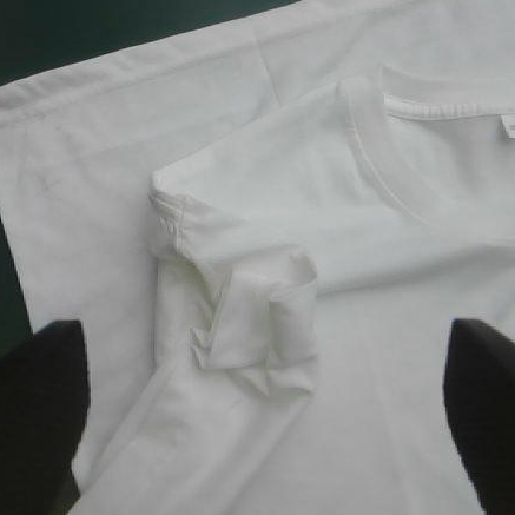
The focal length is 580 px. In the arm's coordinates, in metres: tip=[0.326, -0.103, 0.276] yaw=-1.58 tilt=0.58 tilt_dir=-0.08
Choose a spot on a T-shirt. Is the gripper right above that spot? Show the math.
T-shirt: pixel (396, 205)
Spot straight below the gripper: (253, 344)
Gap right in the picture ≈ 0.084 m
Gap up in the picture ≈ 0.075 m
Picture right, in the arm's axes = (cos(yaw), sin(yaw)) = (cos(-1.58), sin(-1.58)) = (-0.009, -1.000)
Picture up, in the arm's axes = (-sin(yaw), cos(yaw)) = (1.000, -0.009)
Move = gap right × picture right + gap up × picture up = 0.084 × (-0.009, -1.000) + 0.075 × (1.000, -0.009) = (0.074, -0.085) m
Target = tip + move = (0.326, -0.103) + (0.074, -0.085) = (0.400, -0.188) m
Length of the move = √(0.074² + (-0.085)²) = 0.113 m
Lined up (within 0.02 m)? 0.113 ≥ 0.02, so no
